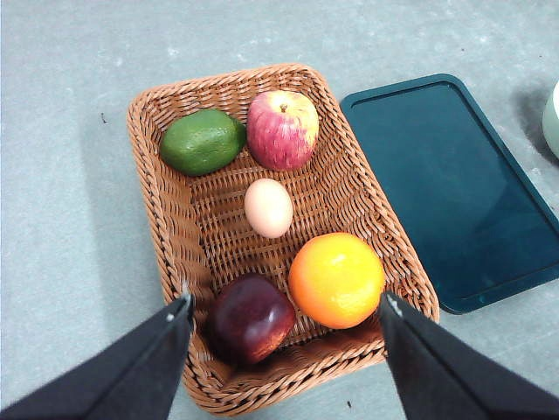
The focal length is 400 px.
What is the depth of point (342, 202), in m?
0.380
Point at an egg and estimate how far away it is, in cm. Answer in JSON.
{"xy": [267, 206], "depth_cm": 35.1}
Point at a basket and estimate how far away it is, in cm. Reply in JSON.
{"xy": [166, 220], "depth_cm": 32.6}
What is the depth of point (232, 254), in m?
0.374
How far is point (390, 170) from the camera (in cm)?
43.4
